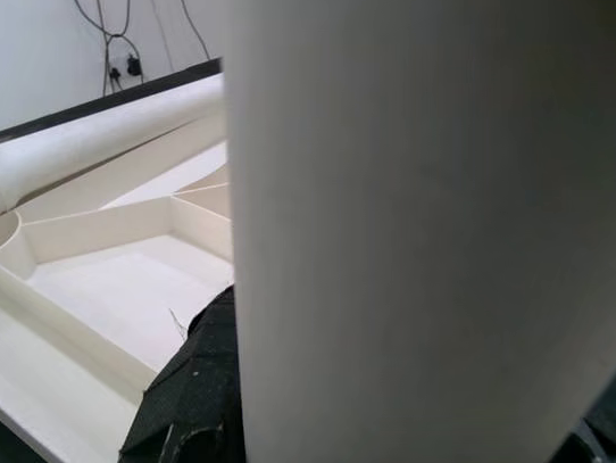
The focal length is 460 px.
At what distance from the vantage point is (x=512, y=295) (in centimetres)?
4.9

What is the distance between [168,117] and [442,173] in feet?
1.377

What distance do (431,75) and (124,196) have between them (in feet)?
1.285

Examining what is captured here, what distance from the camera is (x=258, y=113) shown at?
0.168 feet

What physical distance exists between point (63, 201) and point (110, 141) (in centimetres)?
6.4

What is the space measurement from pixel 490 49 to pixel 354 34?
1.3 cm

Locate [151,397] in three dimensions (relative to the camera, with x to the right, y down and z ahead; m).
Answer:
(-0.023, 0.025, 0.068)

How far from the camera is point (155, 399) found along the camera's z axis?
0.066 metres

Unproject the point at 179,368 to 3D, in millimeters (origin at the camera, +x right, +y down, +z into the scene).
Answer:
(-20, 21, 69)

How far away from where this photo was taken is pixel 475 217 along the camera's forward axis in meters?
0.047

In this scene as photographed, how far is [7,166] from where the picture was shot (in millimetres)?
320

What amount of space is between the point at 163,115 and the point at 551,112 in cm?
42.4

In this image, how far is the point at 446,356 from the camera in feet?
0.173

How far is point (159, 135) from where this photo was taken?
1.376 feet

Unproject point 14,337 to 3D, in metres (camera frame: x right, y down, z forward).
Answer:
(-0.168, 0.060, 0.261)

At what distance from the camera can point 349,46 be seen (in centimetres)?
4.6

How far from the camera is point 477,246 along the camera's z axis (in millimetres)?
48

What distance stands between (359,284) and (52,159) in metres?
0.355
